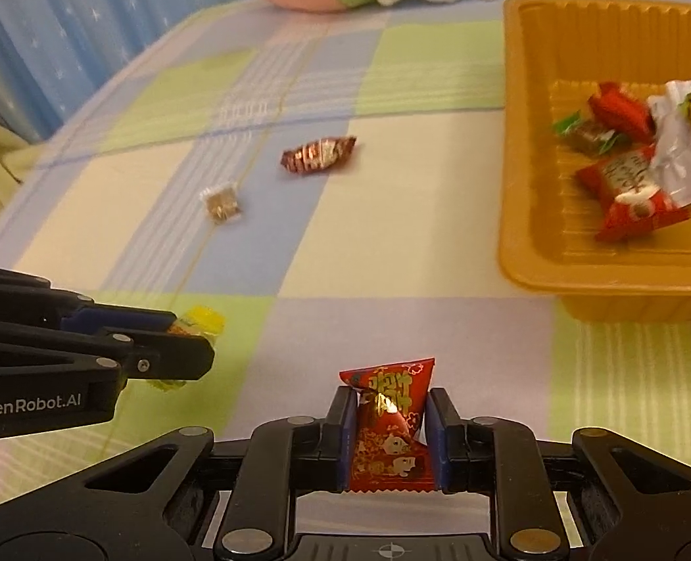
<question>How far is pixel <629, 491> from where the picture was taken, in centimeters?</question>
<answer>I'd estimate 6.1 cm.</answer>
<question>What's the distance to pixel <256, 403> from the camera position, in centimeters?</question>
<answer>23.1 cm or so.</answer>
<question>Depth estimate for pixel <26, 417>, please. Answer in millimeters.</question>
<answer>Estimated at 104 mm.</answer>
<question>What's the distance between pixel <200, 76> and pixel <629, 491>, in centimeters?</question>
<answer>It comes to 57.2 cm.</answer>
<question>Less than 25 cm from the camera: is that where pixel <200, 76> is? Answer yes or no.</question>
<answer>No</answer>
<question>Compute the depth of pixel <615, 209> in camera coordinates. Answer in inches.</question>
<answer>Somewhere near 8.5 in.</answer>
